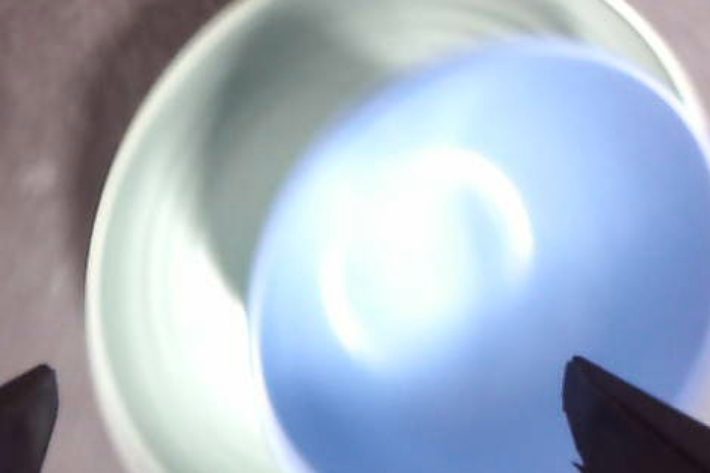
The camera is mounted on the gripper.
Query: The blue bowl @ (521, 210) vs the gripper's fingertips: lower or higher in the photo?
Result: higher
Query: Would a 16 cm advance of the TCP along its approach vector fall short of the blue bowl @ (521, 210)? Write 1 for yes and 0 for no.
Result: 0
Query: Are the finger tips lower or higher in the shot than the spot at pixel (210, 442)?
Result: higher
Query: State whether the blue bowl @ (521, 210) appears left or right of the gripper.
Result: right
